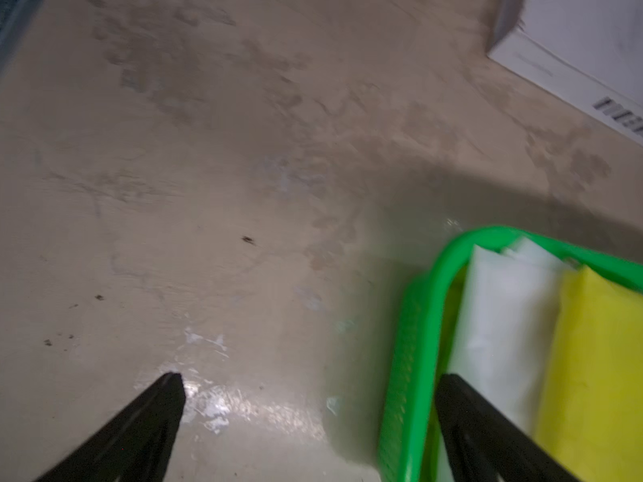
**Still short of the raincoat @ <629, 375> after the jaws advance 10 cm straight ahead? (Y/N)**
N

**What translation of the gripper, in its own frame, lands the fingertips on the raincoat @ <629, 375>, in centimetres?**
It's 20.1 cm to the right, 6.6 cm down and 5.4 cm forward in the gripper's frame.

